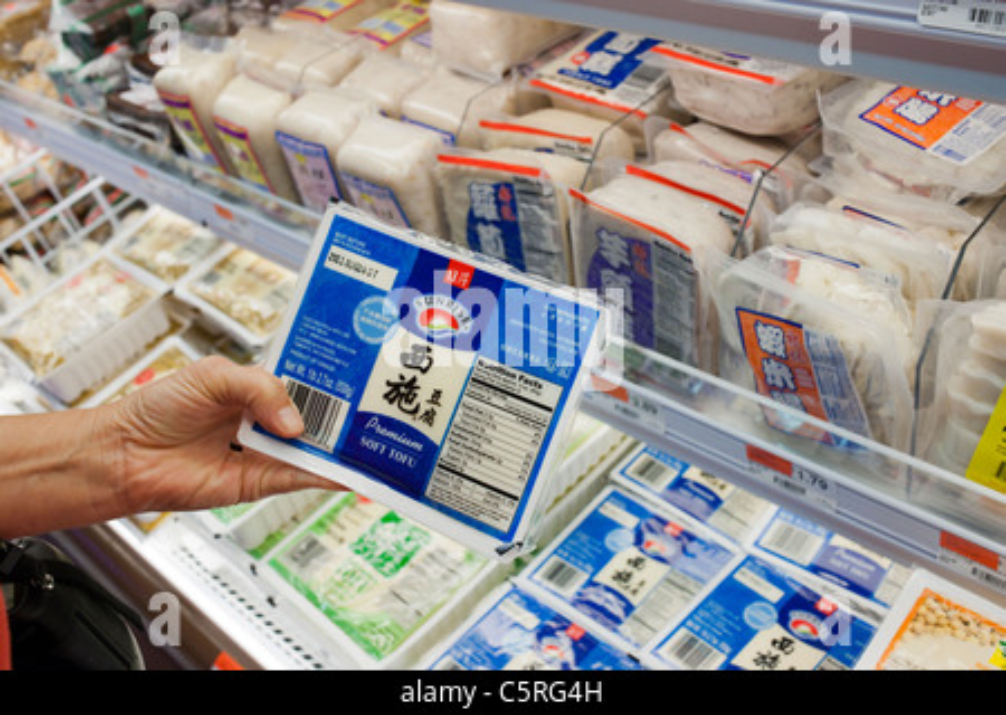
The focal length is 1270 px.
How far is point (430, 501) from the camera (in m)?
0.561
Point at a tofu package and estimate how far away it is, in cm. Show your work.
Position in the image: (432, 378)
Edge pixels: (302, 271), (548, 477)
Size in the image = √((548 - 302)² + (477 - 271)²) = 321 px
Actual size ≈ 14.2 cm
Distance from the camera = focal length · actual size / size in the image = 1270 · 14.2 / 321 = 56.2 cm
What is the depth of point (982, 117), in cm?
59.8
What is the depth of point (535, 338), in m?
0.548
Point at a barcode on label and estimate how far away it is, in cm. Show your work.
Position in the image: (318, 414)
Edge pixels: (285, 376), (334, 447)
Size in the image = √((334 - 285)² + (447 - 376)²) = 86 px
Actual size ≈ 4.0 cm
Distance from the camera = focal length · actual size / size in the image = 1270 · 4.0 / 86 = 59.1 cm
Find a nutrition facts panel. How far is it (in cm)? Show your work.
Position in the image: (492, 443)
Edge pixels: (468, 515), (522, 372)
Size in the image = √((522 - 468)² + (515 - 372)²) = 153 px
Actual size ≈ 6.7 cm
Distance from the camera = focal length · actual size / size in the image = 1270 · 6.7 / 153 = 55.6 cm
